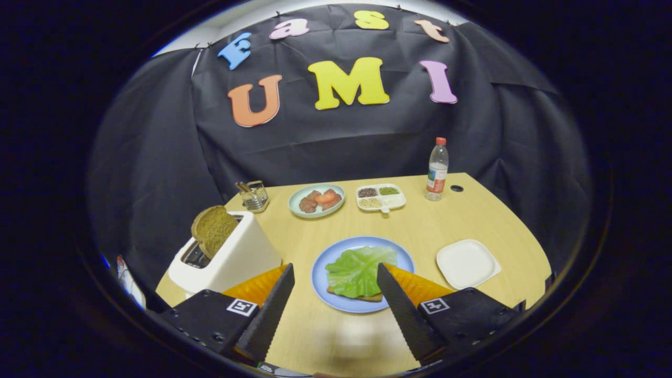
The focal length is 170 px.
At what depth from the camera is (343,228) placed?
1.457ft

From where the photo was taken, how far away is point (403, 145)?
74.9cm

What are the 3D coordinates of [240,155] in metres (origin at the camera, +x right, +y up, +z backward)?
(-0.545, 0.236, -0.783)

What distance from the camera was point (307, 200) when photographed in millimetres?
582

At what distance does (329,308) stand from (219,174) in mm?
998

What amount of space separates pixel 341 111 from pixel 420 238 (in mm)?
677

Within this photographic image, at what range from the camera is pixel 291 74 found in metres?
0.598

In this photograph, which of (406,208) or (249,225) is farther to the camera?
(406,208)

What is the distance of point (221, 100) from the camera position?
618 mm

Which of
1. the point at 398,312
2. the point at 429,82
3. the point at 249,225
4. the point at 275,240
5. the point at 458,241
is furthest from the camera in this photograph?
the point at 429,82

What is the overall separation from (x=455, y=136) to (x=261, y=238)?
0.967 meters

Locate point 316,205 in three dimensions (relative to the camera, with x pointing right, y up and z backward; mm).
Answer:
(-81, -46, -553)

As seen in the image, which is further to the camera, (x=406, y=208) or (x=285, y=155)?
(x=285, y=155)

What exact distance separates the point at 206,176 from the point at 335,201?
0.812m

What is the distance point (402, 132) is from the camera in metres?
0.720

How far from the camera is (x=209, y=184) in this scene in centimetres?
77.6

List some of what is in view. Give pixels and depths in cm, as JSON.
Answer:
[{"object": "green lettuce leaf", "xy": [358, 270], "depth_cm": 28.4}, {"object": "brown bread slice", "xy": [212, 229], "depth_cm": 20.3}, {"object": "white square tray", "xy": [467, 263], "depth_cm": 24.5}, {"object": "wooden table", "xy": [420, 226], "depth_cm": 40.1}, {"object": "red cap", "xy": [441, 142], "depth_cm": 40.3}, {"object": "blue plate", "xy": [321, 270], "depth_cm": 30.6}]

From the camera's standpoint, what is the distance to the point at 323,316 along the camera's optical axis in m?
0.211
